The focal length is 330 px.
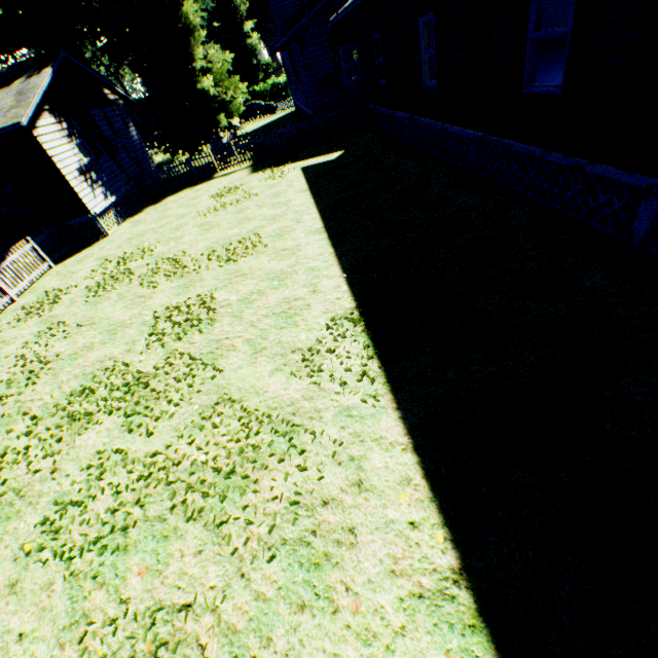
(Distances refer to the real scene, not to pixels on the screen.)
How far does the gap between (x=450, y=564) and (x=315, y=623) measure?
123 centimetres

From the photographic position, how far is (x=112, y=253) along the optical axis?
12.5m

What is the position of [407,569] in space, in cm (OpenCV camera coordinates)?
(68, 207, 283)

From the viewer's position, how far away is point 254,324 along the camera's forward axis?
6309 millimetres

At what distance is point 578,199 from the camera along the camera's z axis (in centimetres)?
587

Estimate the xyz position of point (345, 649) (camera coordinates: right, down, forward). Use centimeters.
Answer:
(13, 249, 256)

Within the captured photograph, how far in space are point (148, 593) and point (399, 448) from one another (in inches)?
114

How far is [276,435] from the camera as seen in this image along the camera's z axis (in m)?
4.18

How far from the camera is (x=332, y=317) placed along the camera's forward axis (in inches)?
223

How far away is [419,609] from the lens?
2619 millimetres

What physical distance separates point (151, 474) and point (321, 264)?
16.6 feet

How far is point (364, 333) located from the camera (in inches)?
208

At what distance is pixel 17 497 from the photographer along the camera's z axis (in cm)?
461

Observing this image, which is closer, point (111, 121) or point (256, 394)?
point (256, 394)

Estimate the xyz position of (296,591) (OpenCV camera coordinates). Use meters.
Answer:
(-0.29, 2.33, 2.92)

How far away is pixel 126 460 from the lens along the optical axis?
181 inches

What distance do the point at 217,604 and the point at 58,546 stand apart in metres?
2.33

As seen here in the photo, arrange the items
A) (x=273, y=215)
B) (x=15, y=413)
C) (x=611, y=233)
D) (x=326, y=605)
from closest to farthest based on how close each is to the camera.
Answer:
(x=326, y=605) → (x=611, y=233) → (x=15, y=413) → (x=273, y=215)

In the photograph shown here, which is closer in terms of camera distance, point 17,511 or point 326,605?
point 326,605

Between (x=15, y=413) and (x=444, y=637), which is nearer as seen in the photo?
(x=444, y=637)

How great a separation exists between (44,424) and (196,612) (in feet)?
15.4

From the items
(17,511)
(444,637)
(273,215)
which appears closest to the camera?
(444,637)

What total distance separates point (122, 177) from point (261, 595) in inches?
805
